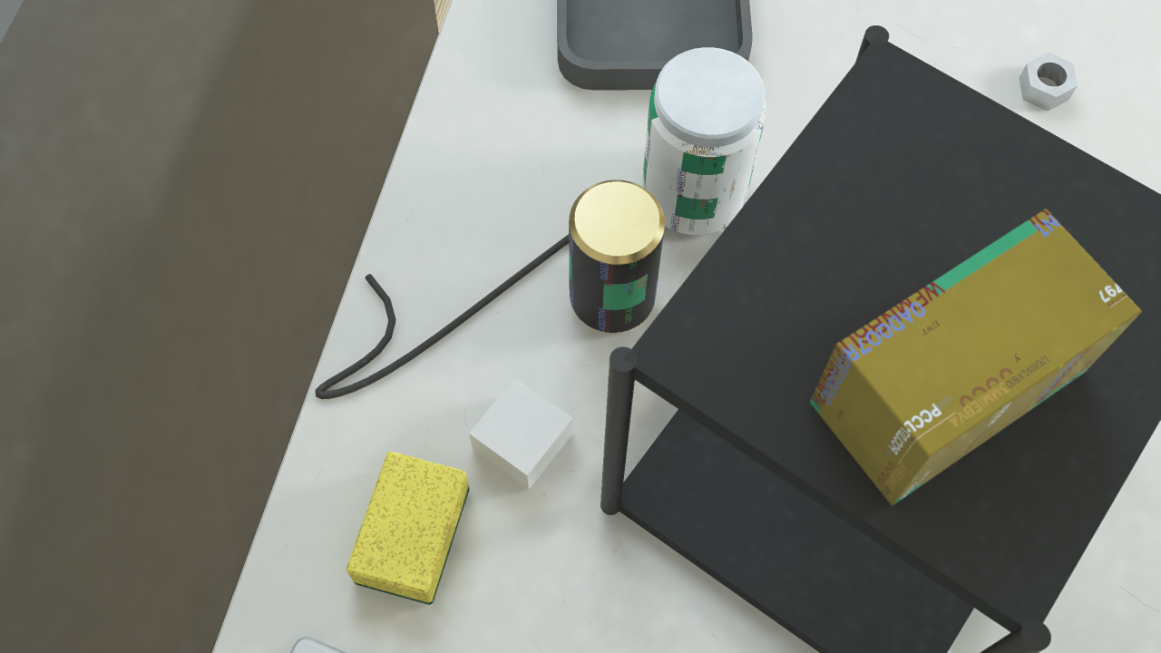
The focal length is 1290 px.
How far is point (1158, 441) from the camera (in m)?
0.94
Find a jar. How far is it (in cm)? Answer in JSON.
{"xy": [703, 138], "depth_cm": 88.7}
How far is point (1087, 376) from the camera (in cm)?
67.5
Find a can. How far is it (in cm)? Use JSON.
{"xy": [615, 255], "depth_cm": 86.7}
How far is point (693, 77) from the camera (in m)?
0.91
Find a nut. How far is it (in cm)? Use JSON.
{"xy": [1051, 72], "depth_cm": 106.8}
